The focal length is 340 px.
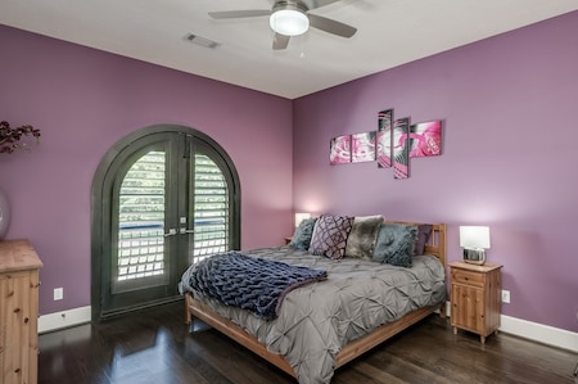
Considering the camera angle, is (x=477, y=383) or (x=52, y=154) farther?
(x=52, y=154)

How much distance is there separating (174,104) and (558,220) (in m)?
4.50

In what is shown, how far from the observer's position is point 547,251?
2.82 m

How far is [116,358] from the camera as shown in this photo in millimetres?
3074

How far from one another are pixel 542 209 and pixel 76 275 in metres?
4.79

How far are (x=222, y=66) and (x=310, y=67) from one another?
1106 mm

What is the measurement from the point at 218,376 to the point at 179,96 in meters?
3.40

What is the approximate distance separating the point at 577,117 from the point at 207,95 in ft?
14.1

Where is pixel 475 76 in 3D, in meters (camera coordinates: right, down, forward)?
(2.01, -1.24, 3.34)

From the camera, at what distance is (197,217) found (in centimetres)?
469

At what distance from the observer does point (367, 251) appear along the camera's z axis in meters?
3.60

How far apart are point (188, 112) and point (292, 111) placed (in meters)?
1.82

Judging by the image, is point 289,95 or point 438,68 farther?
point 289,95

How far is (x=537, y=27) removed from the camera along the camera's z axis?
288cm

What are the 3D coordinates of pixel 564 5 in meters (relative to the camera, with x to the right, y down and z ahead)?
(2.38, -1.61, 2.59)

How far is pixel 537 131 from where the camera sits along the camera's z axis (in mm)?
2896

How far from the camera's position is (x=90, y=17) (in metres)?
3.31

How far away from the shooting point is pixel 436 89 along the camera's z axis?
370 cm

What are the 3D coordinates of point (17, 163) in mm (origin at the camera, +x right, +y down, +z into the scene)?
(-2606, -279, 3652)

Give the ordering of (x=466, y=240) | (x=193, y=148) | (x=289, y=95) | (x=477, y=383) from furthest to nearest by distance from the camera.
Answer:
(x=289, y=95)
(x=193, y=148)
(x=466, y=240)
(x=477, y=383)

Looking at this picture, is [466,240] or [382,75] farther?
[382,75]

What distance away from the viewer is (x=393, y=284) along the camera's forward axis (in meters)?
2.94

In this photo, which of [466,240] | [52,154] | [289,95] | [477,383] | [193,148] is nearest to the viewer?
[477,383]
